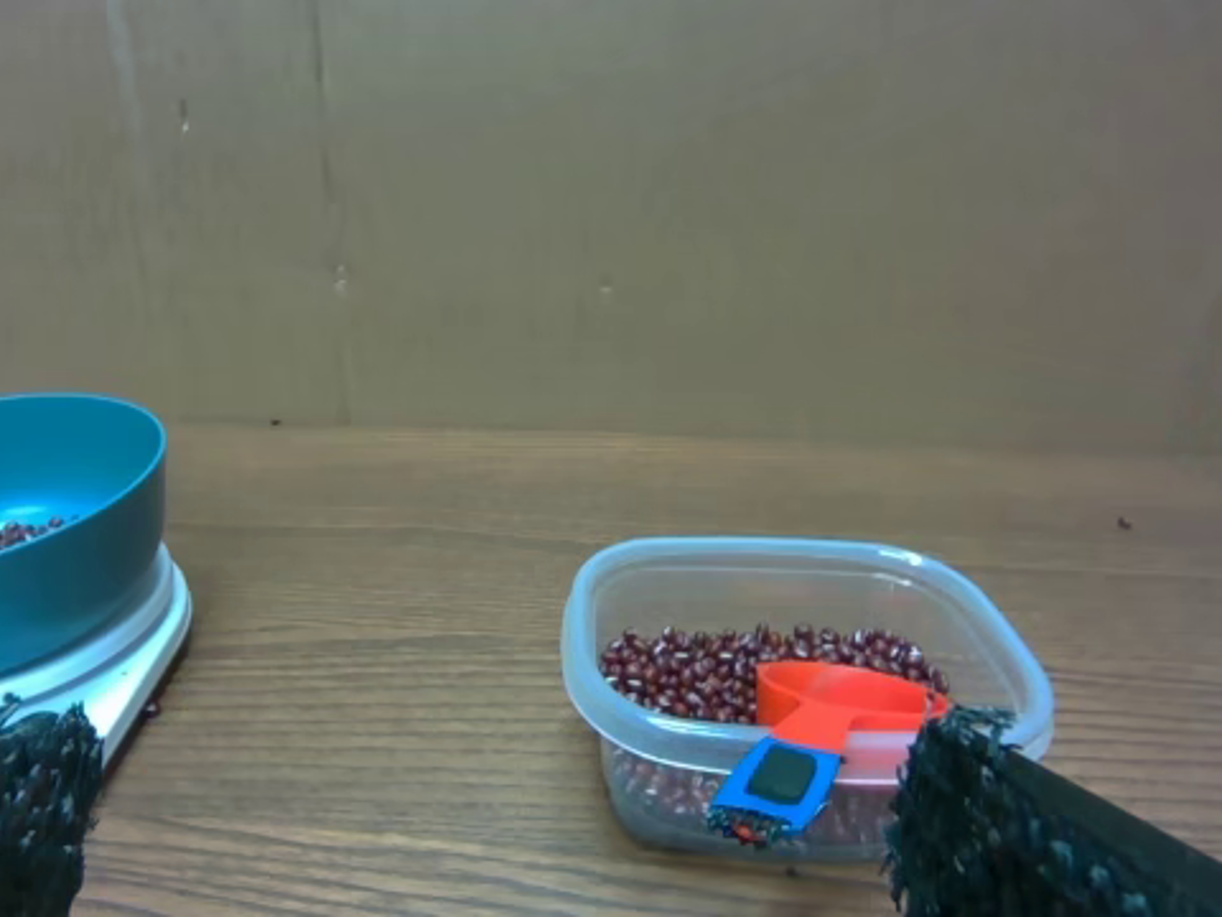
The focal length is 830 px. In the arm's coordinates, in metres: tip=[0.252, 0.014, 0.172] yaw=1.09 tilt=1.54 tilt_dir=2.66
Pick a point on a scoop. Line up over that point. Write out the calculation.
Scoop: at (754, 818)
Going straight down, the gripper lands: below the picture
Offset right in the picture: about 0.059 m
Offset up in the picture: about 0.069 m
Picture right, in the arm's axes = (cos(yaw), sin(yaw)) = (cos(1.09), sin(1.09)) = (0.462, 0.887)
Picture up, in the arm's axes = (-sin(yaw), cos(yaw)) = (-0.887, 0.462)
Move = offset right * picture right + offset up * picture up = 0.059 * (0.462, 0.887) + 0.069 * (-0.887, 0.462) = (-0.034, 0.084) m
New position = tip + move = (0.252, 0.014) + (-0.034, 0.084) = (0.218, 0.098) m
Distance to move = sqrt((-0.034)^2 + 0.084^2) = 0.091 m
Already lined up (within 0.02 m)? 0.091 >= 0.02, so no
